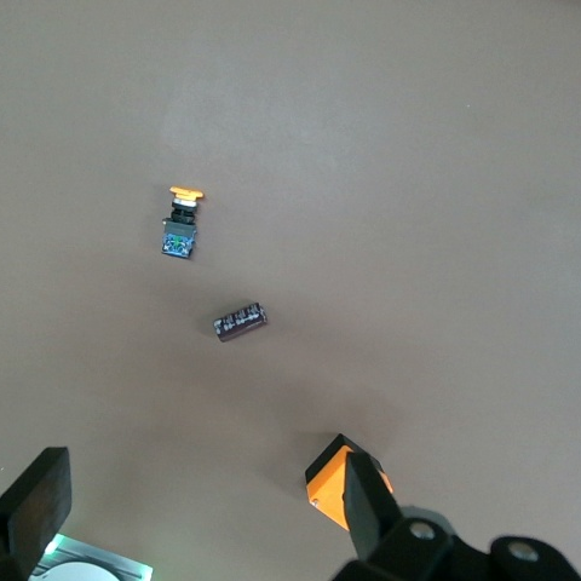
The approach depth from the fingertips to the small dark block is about 0.409 m.
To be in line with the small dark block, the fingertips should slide 0.006 m right.
